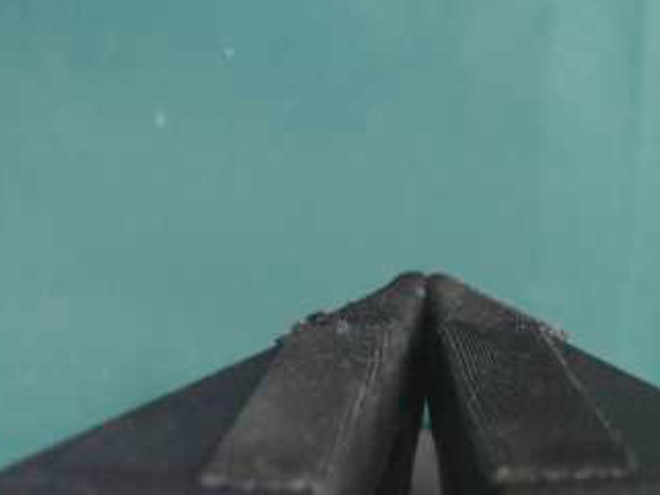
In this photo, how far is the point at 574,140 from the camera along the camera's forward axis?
0.426m

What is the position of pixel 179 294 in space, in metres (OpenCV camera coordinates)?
(-0.049, 0.016, 0.434)

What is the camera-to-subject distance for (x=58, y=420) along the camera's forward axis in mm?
439

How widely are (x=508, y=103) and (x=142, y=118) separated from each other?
11.9 centimetres

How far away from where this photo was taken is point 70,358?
17.17 inches

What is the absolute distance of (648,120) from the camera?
0.425 meters

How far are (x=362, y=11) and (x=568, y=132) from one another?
7.8 centimetres

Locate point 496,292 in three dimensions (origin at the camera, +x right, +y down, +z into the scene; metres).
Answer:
(0.055, 0.015, 0.431)

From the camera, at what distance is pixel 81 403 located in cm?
43.8

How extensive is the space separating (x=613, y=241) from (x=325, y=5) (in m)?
0.122

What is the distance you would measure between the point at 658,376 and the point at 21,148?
22.3 cm

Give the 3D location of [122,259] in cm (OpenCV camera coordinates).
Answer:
(-6.8, 0.4, 43.2)

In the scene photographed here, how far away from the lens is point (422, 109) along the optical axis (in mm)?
425

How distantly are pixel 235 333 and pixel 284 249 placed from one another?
33 mm

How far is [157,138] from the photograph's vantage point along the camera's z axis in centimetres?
42.7

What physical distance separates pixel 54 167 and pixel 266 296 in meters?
0.080

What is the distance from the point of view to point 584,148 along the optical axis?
1.399 feet

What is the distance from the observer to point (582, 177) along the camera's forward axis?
42.8cm
